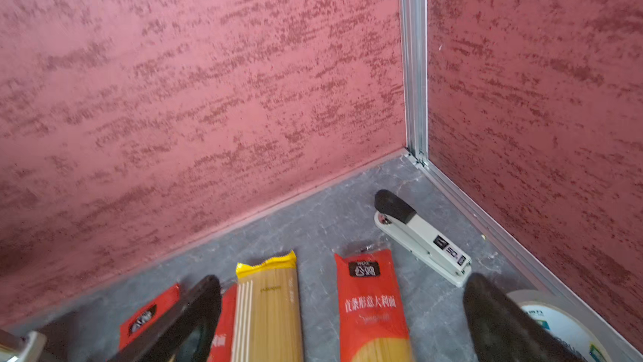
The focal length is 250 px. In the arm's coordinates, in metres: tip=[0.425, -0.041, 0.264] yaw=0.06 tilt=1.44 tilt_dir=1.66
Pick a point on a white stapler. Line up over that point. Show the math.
White stapler: at (422, 239)
Where the gripper would land: below the picture
Offset right in the picture ≈ 0.067 m
Offset up in the picture ≈ 0.159 m
Picture right, in the arm's axes = (cos(yaw), sin(yaw)) = (cos(0.06), sin(0.06)) = (0.998, 0.060)
Picture up, in the arm's axes = (-sin(yaw), cos(yaw)) = (-0.060, 0.998)
Move = offset right × picture right + offset up × picture up = 0.067 × (0.998, 0.060) + 0.159 × (-0.060, 0.998) = (0.057, 0.163) m
Goal = tip + move = (0.425, -0.041) + (0.057, 0.163) = (0.482, 0.122) m
Length of the move = √(0.057² + 0.163²) = 0.173 m
Lined up already (within 0.02 m)? 0.173 ≥ 0.02, so no
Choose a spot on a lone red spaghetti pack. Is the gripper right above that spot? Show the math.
Lone red spaghetti pack: at (372, 312)
Where the gripper would land: below the picture
Offset right in the picture ≈ -0.011 m
Offset up in the picture ≈ 0.086 m
Picture right, in the arm's axes = (cos(yaw), sin(yaw)) = (cos(0.06), sin(0.06)) = (0.998, 0.060)
Picture up, in the arm's axes = (-sin(yaw), cos(yaw)) = (-0.060, 0.998)
Move = offset right × picture right + offset up × picture up = -0.011 × (0.998, 0.060) + 0.086 × (-0.060, 0.998) = (-0.016, 0.085) m
Goal = tip + move = (0.425, -0.041) + (-0.016, 0.085) = (0.409, 0.044) m
Length of the move = √((-0.016)² + 0.085²) = 0.086 m
Lined up (within 0.02 m)? 0.086 ≥ 0.02, so no
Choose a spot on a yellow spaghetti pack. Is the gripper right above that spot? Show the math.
Yellow spaghetti pack: at (267, 309)
Where the gripper would land: below the picture
Offset right in the picture ≈ -0.146 m
Offset up in the picture ≈ 0.109 m
Picture right, in the arm's axes = (cos(yaw), sin(yaw)) = (cos(0.06), sin(0.06)) = (0.998, 0.060)
Picture up, in the arm's axes = (-sin(yaw), cos(yaw)) = (-0.060, 0.998)
Move = offset right × picture right + offset up × picture up = -0.146 × (0.998, 0.060) + 0.109 × (-0.060, 0.998) = (-0.152, 0.100) m
Goal = tip + move = (0.425, -0.041) + (-0.152, 0.100) = (0.273, 0.059) m
Length of the move = √((-0.152)² + 0.100²) = 0.182 m
Lined up (within 0.02 m)? 0.182 ≥ 0.02, so no
